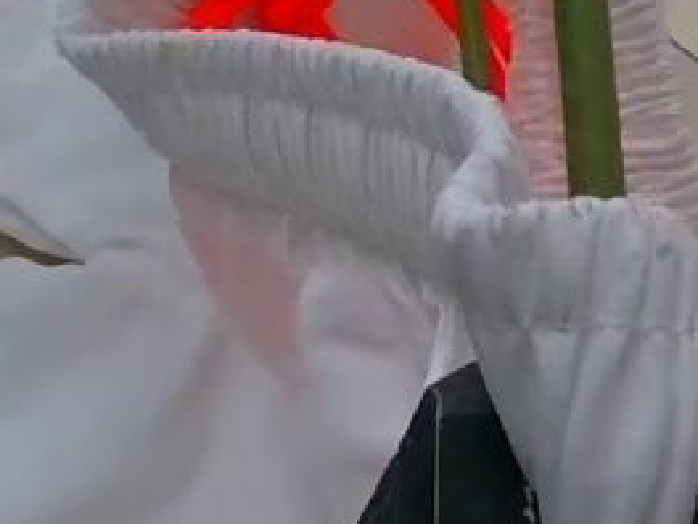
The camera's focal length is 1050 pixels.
How far is the surface at [564, 226] from where the picture was taken? [millimetres] Return JSON.
=> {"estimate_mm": 64}
What distance is the surface at [471, 183] from the camera at? [millimetres] Return JSON.
=> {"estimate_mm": 80}
From where this photo was taken, how far away is the surface at [635, 210]? [millimetres] Return JSON.
=> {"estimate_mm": 64}
From the viewpoint of this shot, is the surface at [144, 75] under 80 mm away? Return JSON.
=> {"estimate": false}
What's the z-distance of the surface at [654, 250] from the camera? [millimetres] Return JSON.
=> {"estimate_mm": 64}
If you measured from the camera, how much farther would the surface at [276, 506] be than the surface at [310, 146]? [millimetres] Return JSON.
=> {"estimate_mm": 110}
I'm wondering how far the surface at [276, 506] is from the surface at [635, 210]. [millimetres] Return JSON.
=> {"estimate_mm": 170}
